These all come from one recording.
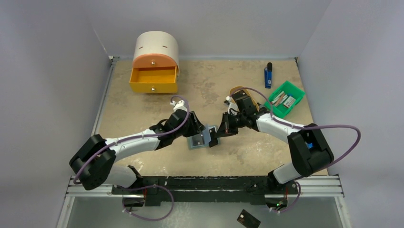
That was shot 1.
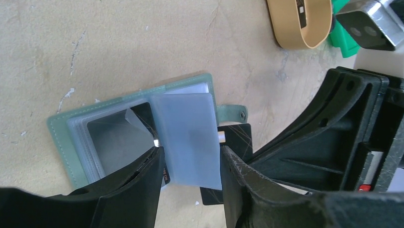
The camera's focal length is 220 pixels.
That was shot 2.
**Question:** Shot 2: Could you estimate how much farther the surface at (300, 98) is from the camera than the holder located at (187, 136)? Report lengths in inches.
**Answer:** 7.7

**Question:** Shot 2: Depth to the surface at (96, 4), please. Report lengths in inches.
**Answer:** 6.6

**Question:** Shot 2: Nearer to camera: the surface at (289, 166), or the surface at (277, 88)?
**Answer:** surface at (289, 166)

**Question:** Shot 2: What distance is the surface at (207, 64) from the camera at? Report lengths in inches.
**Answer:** 9.6

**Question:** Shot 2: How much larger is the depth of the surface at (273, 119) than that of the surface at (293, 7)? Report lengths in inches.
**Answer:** 2.9

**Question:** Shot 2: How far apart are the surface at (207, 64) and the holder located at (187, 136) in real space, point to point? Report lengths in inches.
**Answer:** 3.8

